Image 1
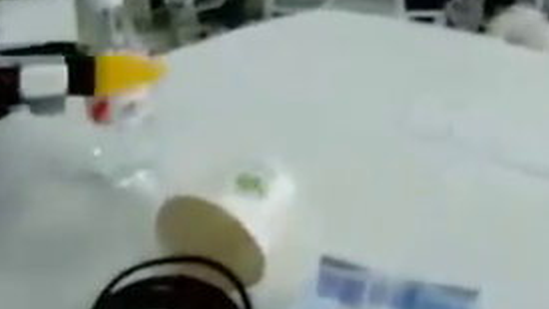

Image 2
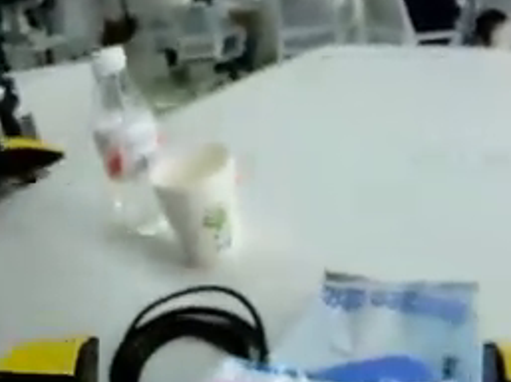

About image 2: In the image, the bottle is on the left.
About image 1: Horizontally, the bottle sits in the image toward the left.
